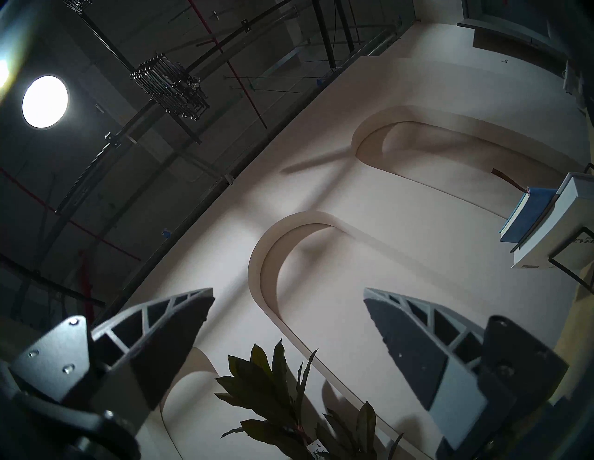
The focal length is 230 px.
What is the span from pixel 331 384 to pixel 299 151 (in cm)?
184.4

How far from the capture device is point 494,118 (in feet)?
4.64

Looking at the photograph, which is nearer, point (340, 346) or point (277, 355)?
point (277, 355)

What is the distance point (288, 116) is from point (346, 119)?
0.70m

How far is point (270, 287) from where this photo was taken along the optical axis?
172.5 centimetres

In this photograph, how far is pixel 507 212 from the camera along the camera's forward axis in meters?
1.27

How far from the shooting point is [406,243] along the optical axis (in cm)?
128.8

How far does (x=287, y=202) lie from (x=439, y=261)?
1148 millimetres

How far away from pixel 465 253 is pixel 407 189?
1.781 ft

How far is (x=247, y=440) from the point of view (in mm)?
1174

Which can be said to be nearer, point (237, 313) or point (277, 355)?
point (277, 355)

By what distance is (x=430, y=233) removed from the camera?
1.25 metres

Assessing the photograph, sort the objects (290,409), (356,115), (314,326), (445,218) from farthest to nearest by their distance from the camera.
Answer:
1. (356,115)
2. (314,326)
3. (445,218)
4. (290,409)

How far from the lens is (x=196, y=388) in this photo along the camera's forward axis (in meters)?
1.50

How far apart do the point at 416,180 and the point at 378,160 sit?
39.5 centimetres

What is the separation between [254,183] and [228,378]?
5.316 ft

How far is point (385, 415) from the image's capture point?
104.4 centimetres

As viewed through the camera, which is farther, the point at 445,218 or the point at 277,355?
the point at 445,218

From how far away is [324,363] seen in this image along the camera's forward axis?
130.8 centimetres

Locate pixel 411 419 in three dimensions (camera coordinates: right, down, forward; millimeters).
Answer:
(632, 1007, 982)

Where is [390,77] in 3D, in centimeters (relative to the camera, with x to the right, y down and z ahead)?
(103.7, -158.1, 215.4)

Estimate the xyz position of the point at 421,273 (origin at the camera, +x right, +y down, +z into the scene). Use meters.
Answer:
(0.773, 0.266, 1.279)

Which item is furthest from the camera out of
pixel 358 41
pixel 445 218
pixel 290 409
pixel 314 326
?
pixel 358 41
